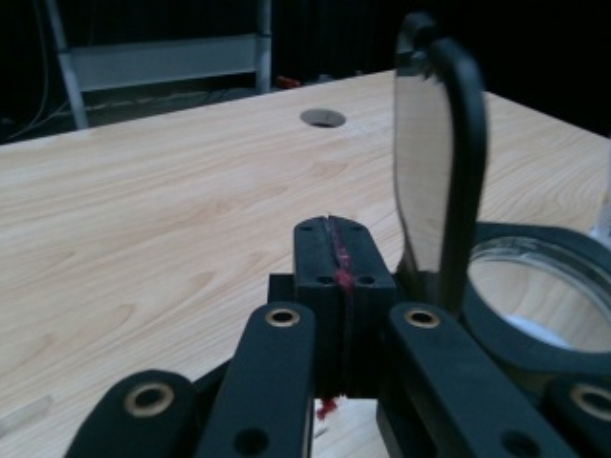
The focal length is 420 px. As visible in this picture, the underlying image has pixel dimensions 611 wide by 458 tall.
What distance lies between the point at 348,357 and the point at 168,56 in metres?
1.673

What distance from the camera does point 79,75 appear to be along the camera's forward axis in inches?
54.20

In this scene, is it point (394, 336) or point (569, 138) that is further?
point (569, 138)

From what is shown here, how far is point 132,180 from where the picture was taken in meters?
0.325

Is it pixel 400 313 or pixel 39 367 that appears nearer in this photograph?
pixel 400 313

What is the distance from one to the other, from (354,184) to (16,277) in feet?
0.818

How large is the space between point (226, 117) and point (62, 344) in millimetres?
289

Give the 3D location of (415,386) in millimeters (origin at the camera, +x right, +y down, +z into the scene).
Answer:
(16, 23, 62)

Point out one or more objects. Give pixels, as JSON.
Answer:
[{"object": "lid", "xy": [436, 151]}]

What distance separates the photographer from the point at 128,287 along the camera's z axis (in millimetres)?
239

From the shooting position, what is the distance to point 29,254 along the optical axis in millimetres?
252

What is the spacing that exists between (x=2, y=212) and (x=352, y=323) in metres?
0.300

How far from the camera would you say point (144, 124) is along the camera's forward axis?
402mm

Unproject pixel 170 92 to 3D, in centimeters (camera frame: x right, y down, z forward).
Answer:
(-56.0, -56.7, 169.4)

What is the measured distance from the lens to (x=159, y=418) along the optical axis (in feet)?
0.168

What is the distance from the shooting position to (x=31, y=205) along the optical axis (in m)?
0.289

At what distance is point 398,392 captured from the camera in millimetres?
73

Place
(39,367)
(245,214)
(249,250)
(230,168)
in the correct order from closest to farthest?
(39,367) < (249,250) < (245,214) < (230,168)
